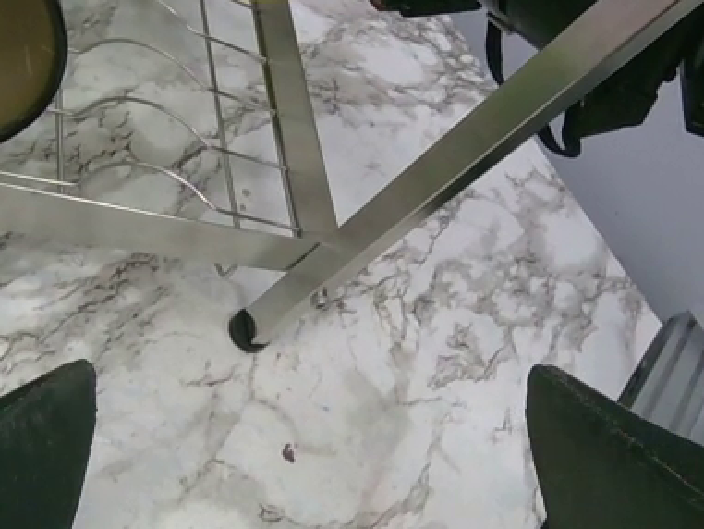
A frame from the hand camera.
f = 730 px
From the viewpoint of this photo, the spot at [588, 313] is 62.1 cm away.
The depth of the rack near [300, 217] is 35.6 cm.
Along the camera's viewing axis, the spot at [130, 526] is 29.6 cm out.
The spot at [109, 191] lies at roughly 36.9 cm from the camera.
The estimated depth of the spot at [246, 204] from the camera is 42.6 cm.
